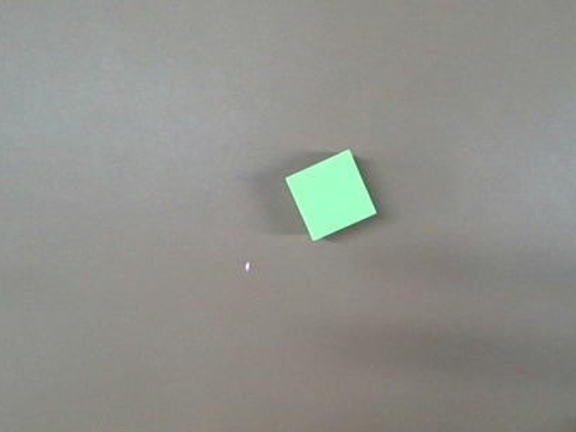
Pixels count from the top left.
Q: Tell me how far into the scene the surface at (66, 83) sits, measured from the camera. I need it in inches. Round it.
A: 21 in
Q: Could you estimate how far the surface at (408, 81) is from the camera? I need it in inches. Round it.
A: 21 in
Q: Given 10 in, is the surface at (344, 357) nearer the camera than that? Reply YES or NO.
A: NO
